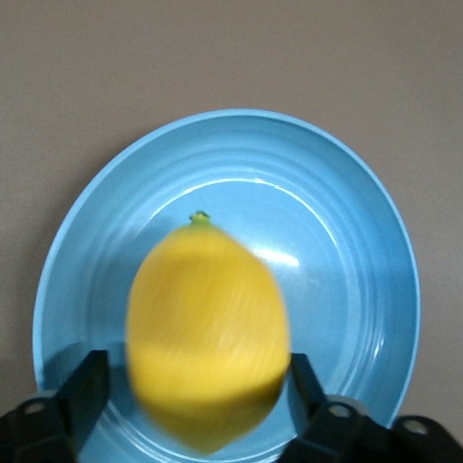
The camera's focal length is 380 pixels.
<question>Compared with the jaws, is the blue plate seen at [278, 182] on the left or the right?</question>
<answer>right</answer>
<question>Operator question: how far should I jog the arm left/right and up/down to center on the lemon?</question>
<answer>right by 7 mm / up by 35 mm</answer>
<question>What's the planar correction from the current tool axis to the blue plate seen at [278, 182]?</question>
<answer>right by 40 mm / up by 87 mm</answer>
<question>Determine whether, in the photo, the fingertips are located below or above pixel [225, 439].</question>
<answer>above</answer>
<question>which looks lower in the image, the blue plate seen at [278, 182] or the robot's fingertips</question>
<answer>the robot's fingertips</answer>
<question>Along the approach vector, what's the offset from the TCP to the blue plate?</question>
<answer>38 mm</answer>
